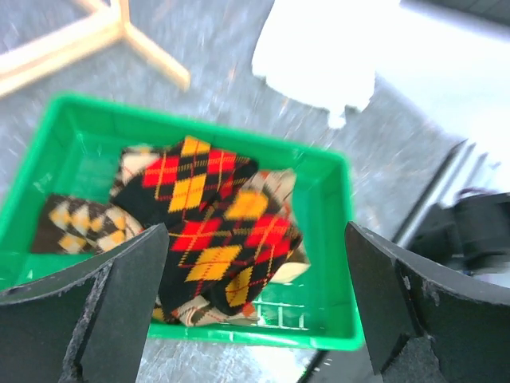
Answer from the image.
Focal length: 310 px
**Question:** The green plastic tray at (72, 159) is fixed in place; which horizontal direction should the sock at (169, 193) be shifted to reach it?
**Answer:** left

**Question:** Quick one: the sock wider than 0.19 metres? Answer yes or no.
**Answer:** no

